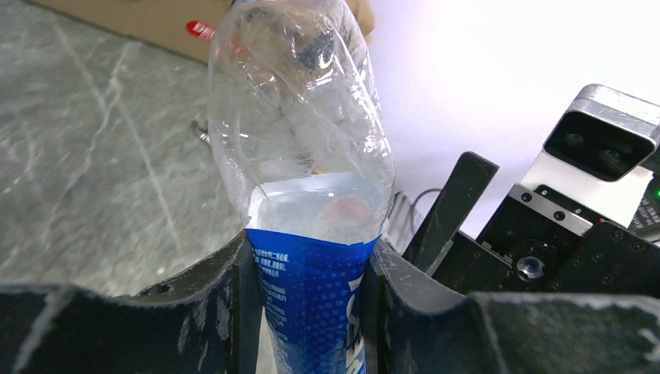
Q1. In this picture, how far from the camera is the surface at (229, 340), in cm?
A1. Close to 7.8 cm.

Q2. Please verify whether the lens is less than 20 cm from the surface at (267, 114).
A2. Yes.

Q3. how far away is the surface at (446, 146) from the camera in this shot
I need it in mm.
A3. Somewhere near 724 mm.

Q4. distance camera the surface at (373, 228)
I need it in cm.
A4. Its depth is about 10.7 cm.

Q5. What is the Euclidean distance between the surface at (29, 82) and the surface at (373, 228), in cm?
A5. 41.3 cm or so.

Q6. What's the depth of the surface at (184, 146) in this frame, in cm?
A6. That's 43.7 cm.

